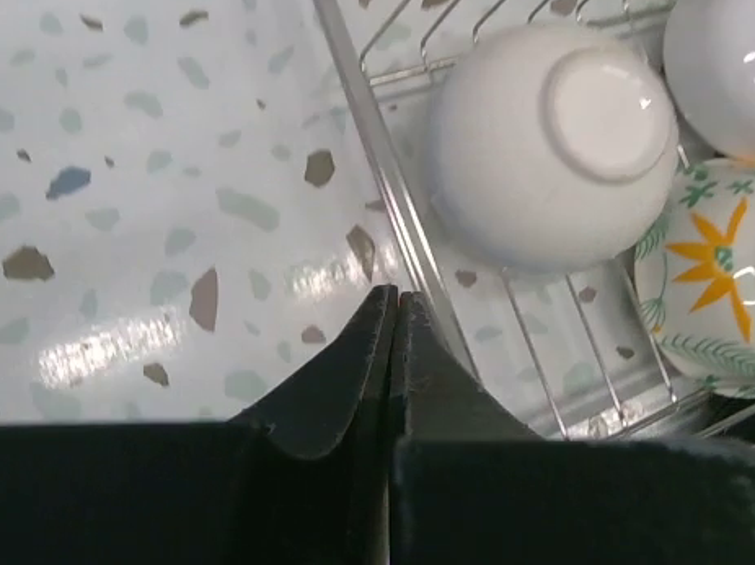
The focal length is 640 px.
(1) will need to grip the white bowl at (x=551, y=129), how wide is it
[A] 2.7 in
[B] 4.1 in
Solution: [B]
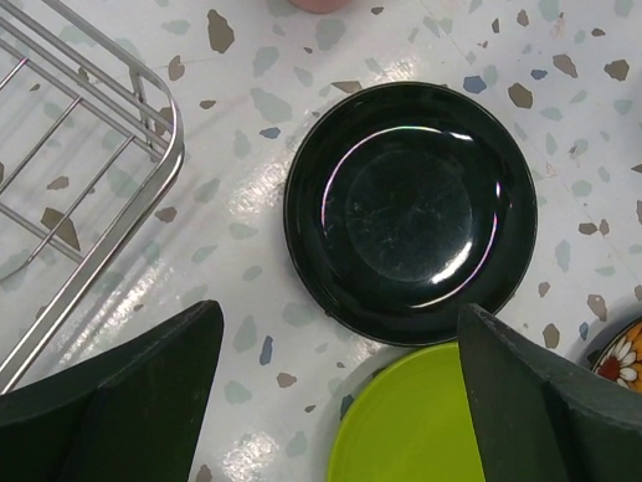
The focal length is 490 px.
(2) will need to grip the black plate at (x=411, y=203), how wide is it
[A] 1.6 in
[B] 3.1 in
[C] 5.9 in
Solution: [C]
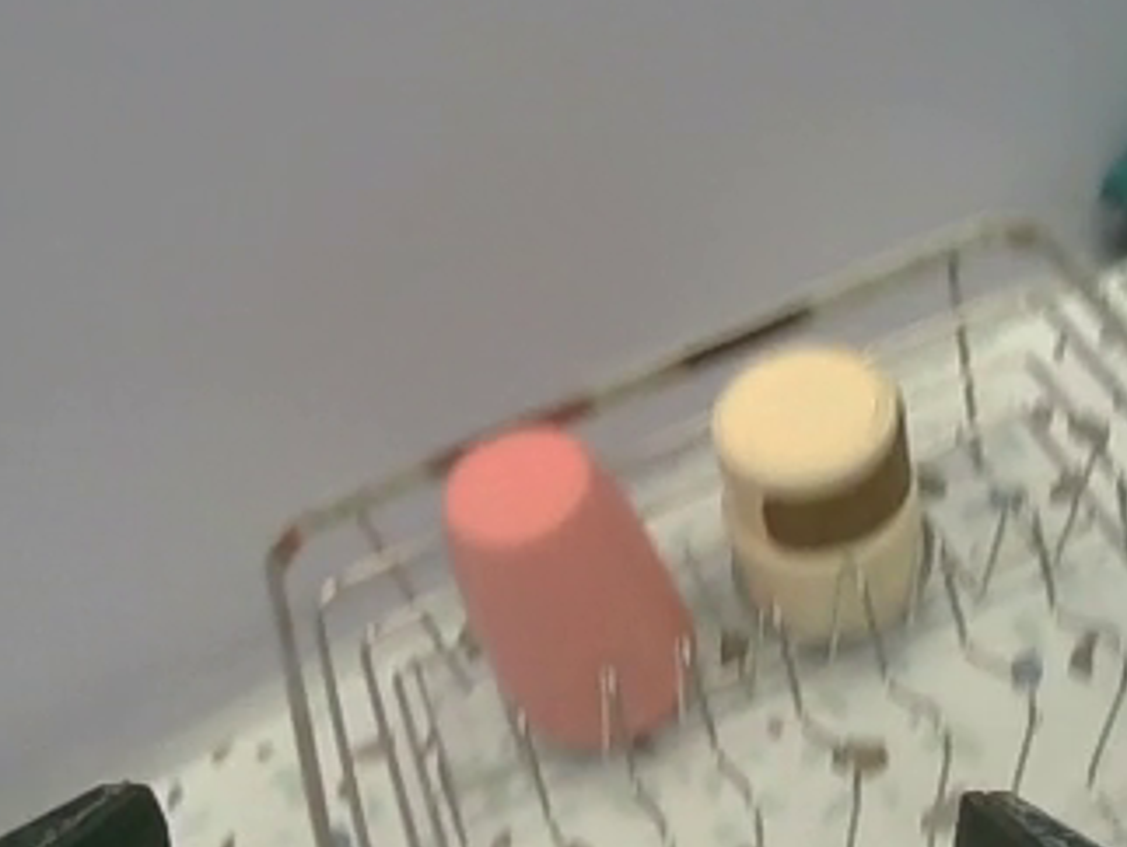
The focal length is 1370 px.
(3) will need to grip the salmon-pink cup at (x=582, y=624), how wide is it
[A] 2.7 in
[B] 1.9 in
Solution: [A]
